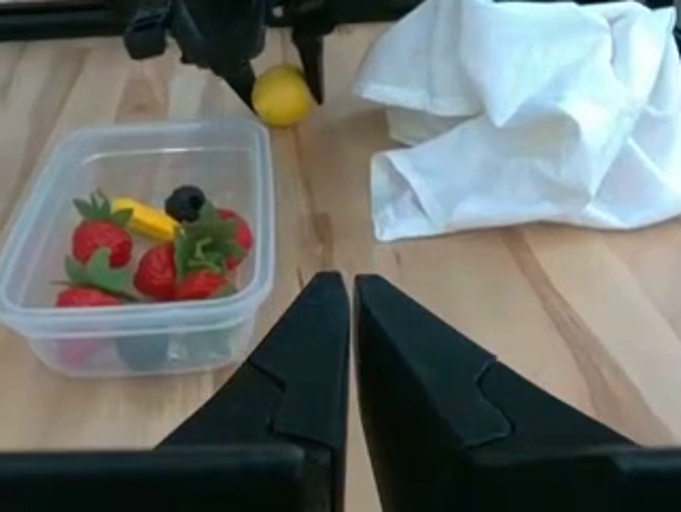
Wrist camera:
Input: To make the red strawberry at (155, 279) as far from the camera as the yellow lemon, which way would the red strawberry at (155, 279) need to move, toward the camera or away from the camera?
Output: away from the camera
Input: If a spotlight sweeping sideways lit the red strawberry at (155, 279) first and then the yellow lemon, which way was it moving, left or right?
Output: right
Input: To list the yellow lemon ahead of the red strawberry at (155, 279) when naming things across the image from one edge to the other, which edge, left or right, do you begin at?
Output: right
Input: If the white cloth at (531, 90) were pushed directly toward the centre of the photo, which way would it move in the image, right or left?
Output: left
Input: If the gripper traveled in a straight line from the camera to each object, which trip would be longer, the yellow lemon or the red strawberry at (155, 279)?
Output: the yellow lemon
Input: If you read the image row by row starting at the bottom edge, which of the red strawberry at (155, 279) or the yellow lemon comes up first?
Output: the red strawberry
